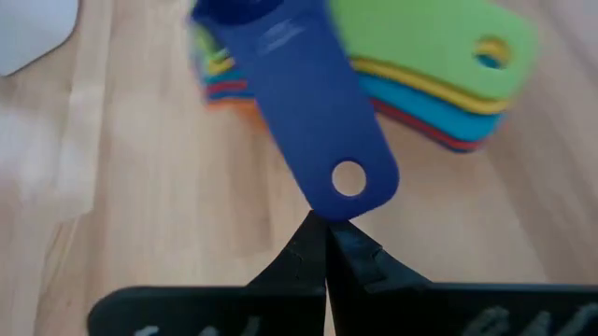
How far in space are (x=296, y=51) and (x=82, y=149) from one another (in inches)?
9.43

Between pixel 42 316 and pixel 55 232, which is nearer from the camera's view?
pixel 42 316

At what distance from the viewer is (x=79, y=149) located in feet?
0.82

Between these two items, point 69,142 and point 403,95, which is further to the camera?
point 69,142

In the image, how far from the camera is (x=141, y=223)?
19.9cm

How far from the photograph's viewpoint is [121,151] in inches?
9.04

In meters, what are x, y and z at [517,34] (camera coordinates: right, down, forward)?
(0.064, -0.039, 0.087)

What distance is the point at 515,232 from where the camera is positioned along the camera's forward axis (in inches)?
4.81

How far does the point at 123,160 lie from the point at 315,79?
19.3cm

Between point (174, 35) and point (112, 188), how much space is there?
135mm

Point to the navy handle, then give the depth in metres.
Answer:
(312, 121), 0.091 metres

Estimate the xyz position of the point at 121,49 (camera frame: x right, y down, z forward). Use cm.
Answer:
(-15.9, -11.0, 27.7)

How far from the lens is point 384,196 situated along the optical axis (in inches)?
3.65

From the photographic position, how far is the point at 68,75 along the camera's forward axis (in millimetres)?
298

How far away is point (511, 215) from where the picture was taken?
0.409 feet

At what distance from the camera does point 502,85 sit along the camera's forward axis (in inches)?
3.36

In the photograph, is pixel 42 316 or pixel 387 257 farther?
pixel 42 316
